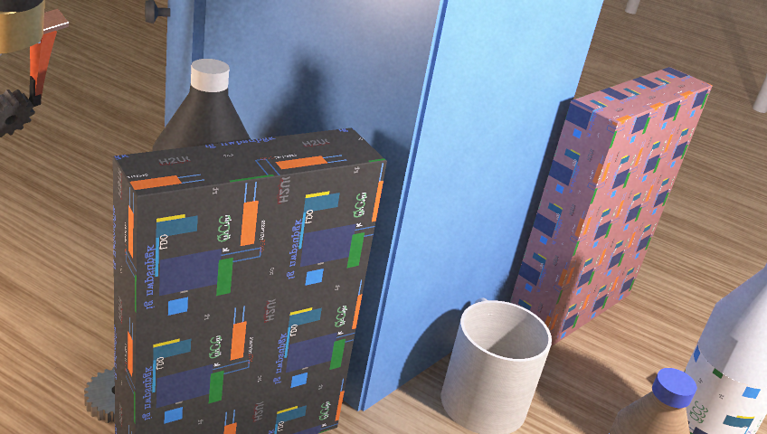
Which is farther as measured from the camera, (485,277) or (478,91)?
(485,277)

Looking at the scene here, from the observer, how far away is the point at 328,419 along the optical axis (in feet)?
2.588

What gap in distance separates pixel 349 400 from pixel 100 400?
0.752 ft

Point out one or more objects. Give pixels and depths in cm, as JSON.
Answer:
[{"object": "mug", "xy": [489, 378], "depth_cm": 79.0}]

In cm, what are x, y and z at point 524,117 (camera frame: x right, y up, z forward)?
(13.0, 9.1, 78.8)

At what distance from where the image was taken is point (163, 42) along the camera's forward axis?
149.5cm

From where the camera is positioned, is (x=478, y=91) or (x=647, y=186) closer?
(x=478, y=91)

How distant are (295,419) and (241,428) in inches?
2.07

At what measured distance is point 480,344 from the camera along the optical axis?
2.866 feet

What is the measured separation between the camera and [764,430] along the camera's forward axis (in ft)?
2.939

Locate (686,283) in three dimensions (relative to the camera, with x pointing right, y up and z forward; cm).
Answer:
(39.5, -8.6, 111.2)

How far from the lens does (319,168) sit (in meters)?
0.623

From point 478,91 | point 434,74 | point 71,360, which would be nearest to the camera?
point 434,74

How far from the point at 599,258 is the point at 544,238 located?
80 mm

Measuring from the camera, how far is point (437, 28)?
0.622 meters

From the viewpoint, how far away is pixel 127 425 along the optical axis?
0.687 meters

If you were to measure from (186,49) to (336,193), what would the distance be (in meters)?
0.306

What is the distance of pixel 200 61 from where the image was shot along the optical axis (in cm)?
69.5
